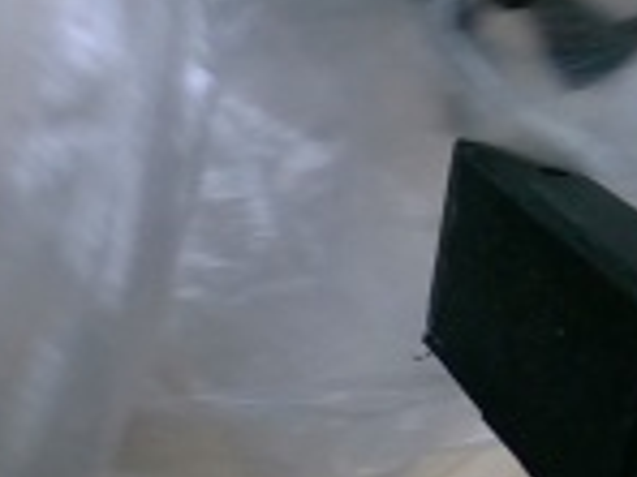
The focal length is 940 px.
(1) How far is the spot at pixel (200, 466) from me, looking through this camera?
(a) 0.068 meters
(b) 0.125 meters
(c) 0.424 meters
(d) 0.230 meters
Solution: (b) 0.125 meters
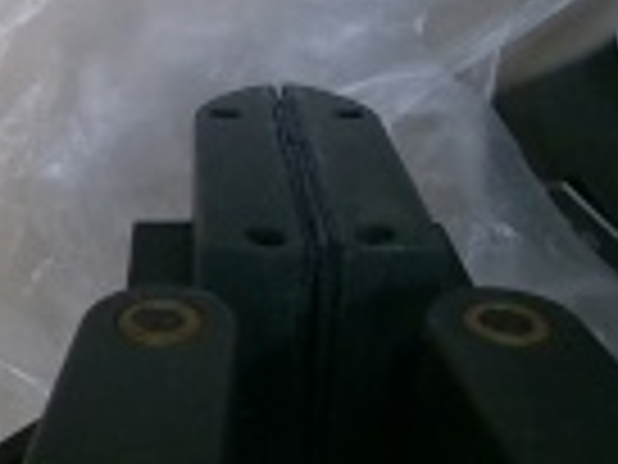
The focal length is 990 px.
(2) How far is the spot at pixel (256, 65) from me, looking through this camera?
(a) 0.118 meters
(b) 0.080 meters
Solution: (a) 0.118 meters
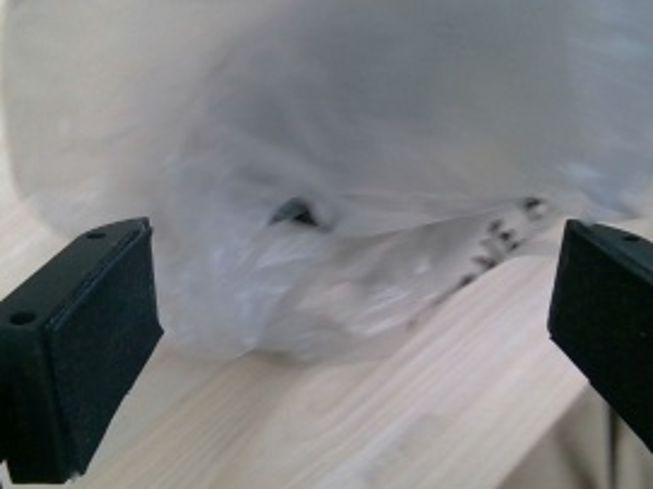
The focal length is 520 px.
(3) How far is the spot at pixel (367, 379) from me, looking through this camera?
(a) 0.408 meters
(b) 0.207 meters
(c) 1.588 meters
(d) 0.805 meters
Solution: (b) 0.207 meters
